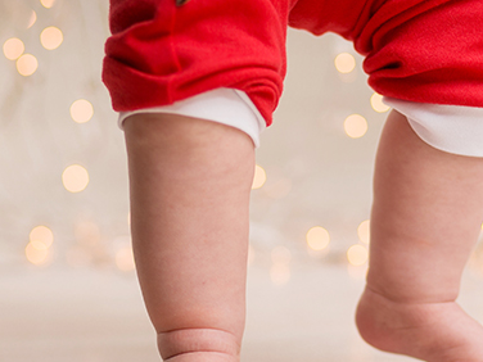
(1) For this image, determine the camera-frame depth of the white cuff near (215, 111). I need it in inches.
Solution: About 29.2 inches.
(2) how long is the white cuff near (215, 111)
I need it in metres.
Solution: Estimated 0.078 metres.
